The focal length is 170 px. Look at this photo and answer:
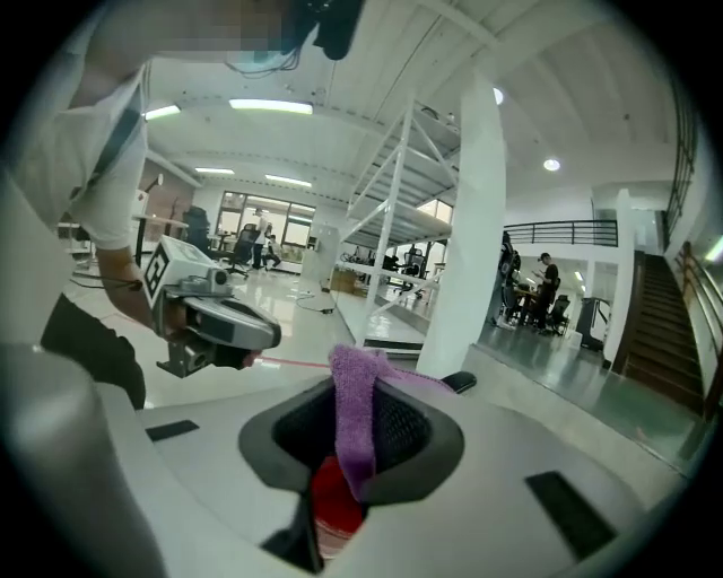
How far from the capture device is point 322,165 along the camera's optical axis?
339.1 centimetres

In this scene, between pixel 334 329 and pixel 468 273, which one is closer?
pixel 468 273

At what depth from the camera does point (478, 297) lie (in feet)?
2.840

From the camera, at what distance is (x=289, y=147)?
2770mm

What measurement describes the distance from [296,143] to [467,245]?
12.072ft

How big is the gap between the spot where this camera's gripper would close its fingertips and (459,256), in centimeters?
101.2

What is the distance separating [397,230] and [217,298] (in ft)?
4.971

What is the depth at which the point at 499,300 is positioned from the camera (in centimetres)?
212.4

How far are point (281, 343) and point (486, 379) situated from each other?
1.241 m

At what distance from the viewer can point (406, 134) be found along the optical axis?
83.0 centimetres

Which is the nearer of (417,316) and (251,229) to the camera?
(417,316)

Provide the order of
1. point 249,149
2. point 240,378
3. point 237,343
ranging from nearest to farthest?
point 237,343 → point 240,378 → point 249,149

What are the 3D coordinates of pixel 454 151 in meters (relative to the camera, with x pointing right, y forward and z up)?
(0.852, 1.134, 1.230)

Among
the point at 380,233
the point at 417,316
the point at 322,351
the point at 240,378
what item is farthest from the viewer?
the point at 380,233

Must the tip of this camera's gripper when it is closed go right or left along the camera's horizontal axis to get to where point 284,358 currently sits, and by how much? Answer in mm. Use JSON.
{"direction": "left", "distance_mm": 417}

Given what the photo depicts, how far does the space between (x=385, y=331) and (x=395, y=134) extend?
65.26 inches

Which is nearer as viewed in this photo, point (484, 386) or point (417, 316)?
point (484, 386)

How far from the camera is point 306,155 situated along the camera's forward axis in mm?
3023

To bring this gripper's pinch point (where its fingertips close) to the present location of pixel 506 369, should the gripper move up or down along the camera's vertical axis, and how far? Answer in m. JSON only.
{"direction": "down", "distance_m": 0.329}

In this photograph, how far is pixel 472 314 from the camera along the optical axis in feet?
2.875

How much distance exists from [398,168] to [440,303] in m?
0.847

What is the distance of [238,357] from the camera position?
6.87 inches

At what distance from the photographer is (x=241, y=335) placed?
0.133 metres

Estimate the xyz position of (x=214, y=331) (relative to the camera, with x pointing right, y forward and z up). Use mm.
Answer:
(-133, 128, -37)

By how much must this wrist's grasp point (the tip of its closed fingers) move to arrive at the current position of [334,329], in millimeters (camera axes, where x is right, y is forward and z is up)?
(-199, 1404, -289)

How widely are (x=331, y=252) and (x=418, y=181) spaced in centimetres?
427.2

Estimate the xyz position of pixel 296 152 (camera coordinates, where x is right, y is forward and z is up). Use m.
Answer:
(-1.316, 2.961, 2.978)
